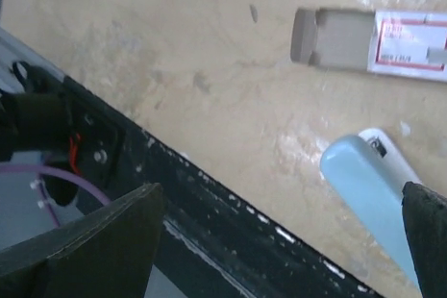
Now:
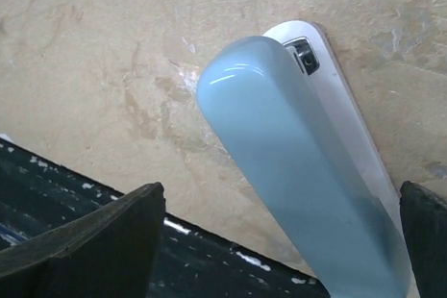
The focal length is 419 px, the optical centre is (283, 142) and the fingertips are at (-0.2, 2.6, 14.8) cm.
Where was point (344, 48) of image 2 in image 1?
[420, 141]
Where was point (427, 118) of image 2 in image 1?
out of view
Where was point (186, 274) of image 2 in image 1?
[284, 271]
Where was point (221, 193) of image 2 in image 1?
[322, 218]
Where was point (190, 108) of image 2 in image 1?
[316, 159]
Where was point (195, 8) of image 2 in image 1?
[334, 100]
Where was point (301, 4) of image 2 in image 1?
[398, 110]
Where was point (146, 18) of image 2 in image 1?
[302, 101]
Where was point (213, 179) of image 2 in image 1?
[319, 208]
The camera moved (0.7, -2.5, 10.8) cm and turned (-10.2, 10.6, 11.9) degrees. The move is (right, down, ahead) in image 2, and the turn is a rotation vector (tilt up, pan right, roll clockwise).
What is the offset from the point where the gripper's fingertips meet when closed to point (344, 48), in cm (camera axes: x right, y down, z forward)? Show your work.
Same point in image 1: (420, 141)
Lens distortion: small
Without the rotation = (420, 141) rotated by (10.2, -10.6, -11.9) degrees = (330, 48)
Shift in x = 330 - 344 = -14 px
Pixels from centre = 330 - 283 = 47 px
Depth = (focal length · move right - pixels from centre · move ahead) / shift = (419 · 0.7 - 47 · 10.8) / (-14) = (293.3 - 507.6) / (-14) = -214.3 / (-14) = 15.3 cm
Right of the camera = (x - centre x) · depth / focal length = (344 - 283) · 15.3 / 419 = 2.2 cm
Down from the camera = (y - centre y) · depth / focal length = (48 - 142) · 15.3 / 419 = -3.4 cm
From the fingertips = (right, down, depth) - fingertips = (2.2, -3.4, 15.3) - (-0.2, 2.6, 14.8) = (2.4, -6.0, 0.5) cm
If I closed now, would that point be between the fingertips? no
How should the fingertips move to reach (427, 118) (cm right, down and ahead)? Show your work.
Same point in image 1: out of view, so can't triangulate
Estimated depth ≈ 15.4 cm
Right of the camera = (x - centre x) · depth / focal length = (427 - 283) · 15.4 / 419 = 5.3 cm
Down from the camera = (y - centre y) · depth / focal length = (118 - 142) · 15.4 / 419 = -0.9 cm
From the fingertips = (right, down, depth) - fingertips = (5.3, -0.9, 15.4) - (-0.2, 2.6, 14.8) = (5.5, -3.5, 0.6) cm
If I closed now, would that point be between the fingertips? no
